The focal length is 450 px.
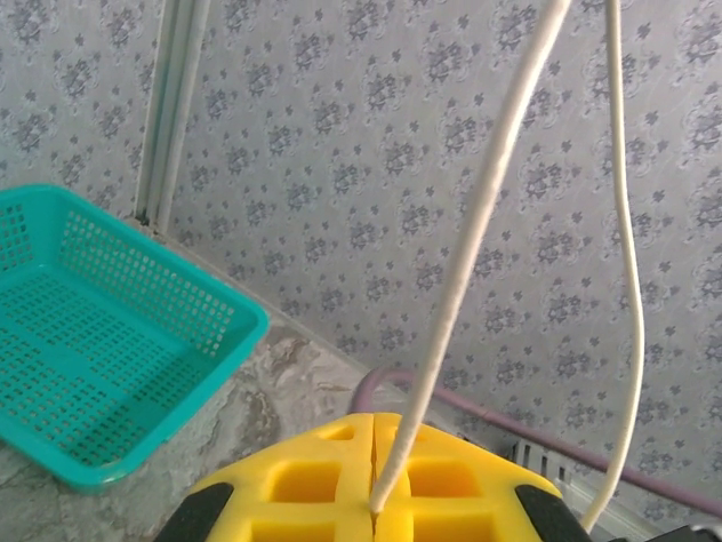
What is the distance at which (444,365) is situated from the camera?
696mm

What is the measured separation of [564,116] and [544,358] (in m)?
0.325

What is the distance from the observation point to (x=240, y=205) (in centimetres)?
73.3

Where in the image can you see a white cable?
[475,224]

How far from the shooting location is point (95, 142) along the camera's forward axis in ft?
2.067

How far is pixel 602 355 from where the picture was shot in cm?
59.2

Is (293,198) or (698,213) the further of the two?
(293,198)

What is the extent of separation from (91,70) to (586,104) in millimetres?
600

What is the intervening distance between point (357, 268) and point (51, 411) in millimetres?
416

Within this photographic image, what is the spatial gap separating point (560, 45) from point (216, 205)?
551 mm

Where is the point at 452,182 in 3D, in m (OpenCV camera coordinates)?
(0.120, -0.115, 0.583)

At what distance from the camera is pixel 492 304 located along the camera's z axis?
627 mm

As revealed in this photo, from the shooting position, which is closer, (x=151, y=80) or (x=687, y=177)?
(x=687, y=177)

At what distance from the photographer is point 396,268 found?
66.5 centimetres

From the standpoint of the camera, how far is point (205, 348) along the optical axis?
57.0 cm

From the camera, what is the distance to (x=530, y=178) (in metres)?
0.544

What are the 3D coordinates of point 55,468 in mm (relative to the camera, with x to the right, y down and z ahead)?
(-223, 144, 327)
